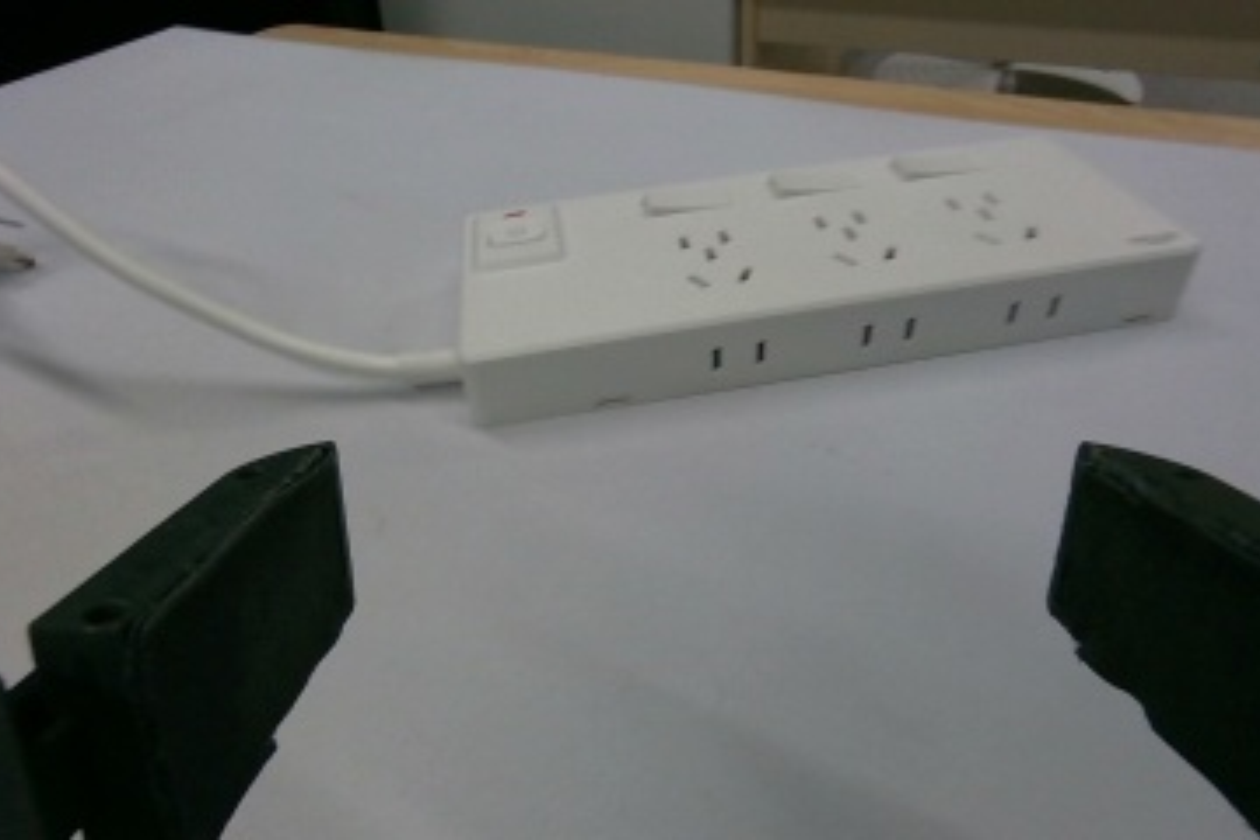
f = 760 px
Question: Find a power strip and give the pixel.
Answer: (817,267)

